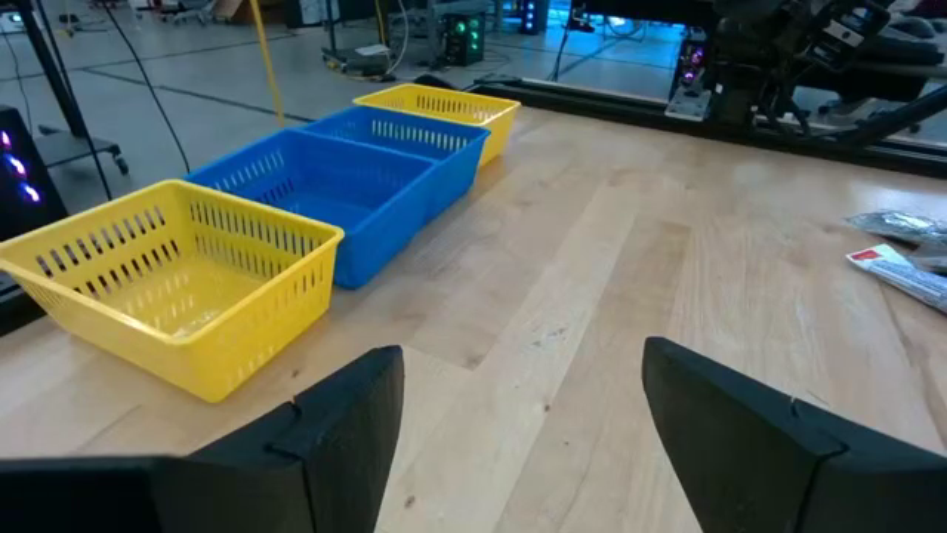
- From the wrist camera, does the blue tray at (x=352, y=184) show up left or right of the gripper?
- The blue tray at (x=352, y=184)? left.
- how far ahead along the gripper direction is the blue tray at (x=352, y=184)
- 30.5 centimetres along the approach axis.
